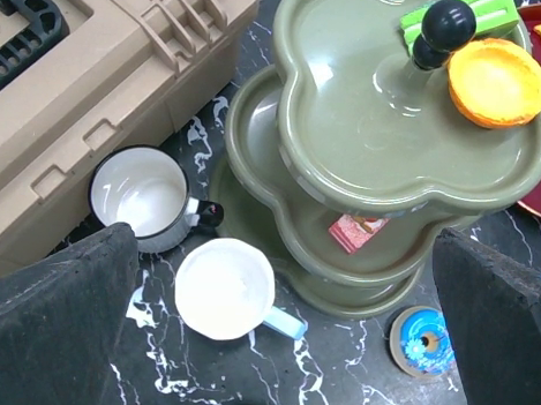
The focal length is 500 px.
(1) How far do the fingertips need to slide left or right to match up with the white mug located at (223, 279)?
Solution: Left by 54 millimeters
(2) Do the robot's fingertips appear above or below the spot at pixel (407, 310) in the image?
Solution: Above
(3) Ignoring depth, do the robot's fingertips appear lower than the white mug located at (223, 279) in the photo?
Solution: No
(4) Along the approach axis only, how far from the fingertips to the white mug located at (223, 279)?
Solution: Roughly 116 millimeters
